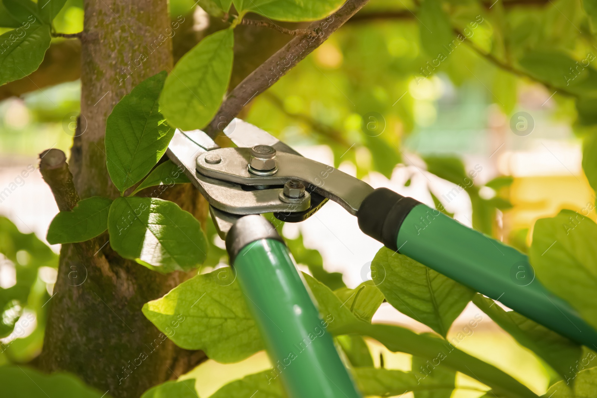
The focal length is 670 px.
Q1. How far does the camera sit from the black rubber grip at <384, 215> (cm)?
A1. 43 centimeters.

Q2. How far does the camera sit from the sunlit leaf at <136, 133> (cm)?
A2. 43 centimeters.

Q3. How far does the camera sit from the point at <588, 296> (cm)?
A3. 34 centimeters.

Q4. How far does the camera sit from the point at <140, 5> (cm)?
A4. 48 centimeters.

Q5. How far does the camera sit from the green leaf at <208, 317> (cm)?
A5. 40 centimeters.

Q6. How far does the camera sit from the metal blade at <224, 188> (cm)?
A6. 47 centimeters.

